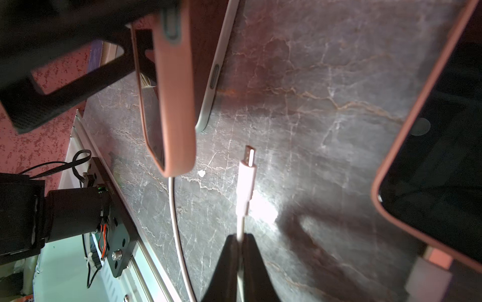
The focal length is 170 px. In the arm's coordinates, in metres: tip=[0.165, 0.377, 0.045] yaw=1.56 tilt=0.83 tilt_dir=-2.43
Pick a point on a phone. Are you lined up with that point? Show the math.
Phone: pixel (427, 183)
Where the gripper would land if lowered vertically: (266, 229)
Offset right in the image ≈ 0.083 m
Offset up in the image ≈ 0.034 m
Image right, in the arm's axes = (cos(yaw), sin(yaw)) = (cos(1.56), sin(1.56)) = (0.011, 1.000)
Image up, in the arm's axes = (-sin(yaw), cos(yaw)) = (-1.000, 0.011)
Move = offset right × image right + offset up × image up = 0.083 × (0.011, 1.000) + 0.034 × (-1.000, 0.011) = (-0.033, 0.083) m
Target = tip + move = (0.165, 0.377) + (-0.033, 0.083) = (0.132, 0.460) m
Distance to move = √((-0.033)² + 0.083²) = 0.089 m
Lined up (within 0.02 m)? 0.089 ≥ 0.02, so no
